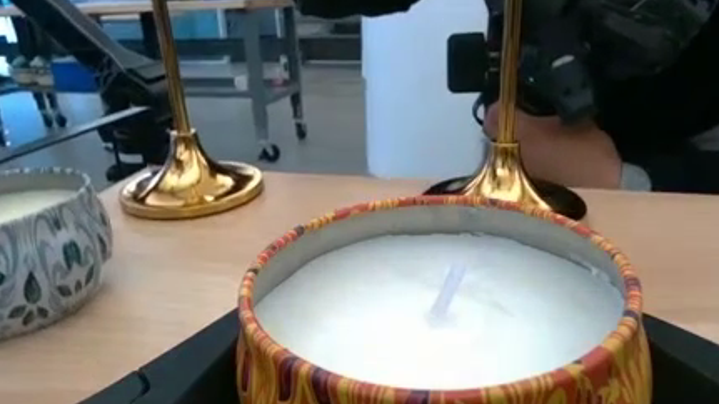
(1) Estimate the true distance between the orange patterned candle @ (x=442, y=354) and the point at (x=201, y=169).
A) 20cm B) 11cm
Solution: A
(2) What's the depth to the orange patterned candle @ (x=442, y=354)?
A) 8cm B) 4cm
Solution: A
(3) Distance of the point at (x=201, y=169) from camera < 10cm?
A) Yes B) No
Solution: B
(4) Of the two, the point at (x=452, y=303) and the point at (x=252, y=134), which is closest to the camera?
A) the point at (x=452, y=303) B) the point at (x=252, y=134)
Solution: A
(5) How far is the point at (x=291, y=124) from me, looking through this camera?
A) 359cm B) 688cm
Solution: A
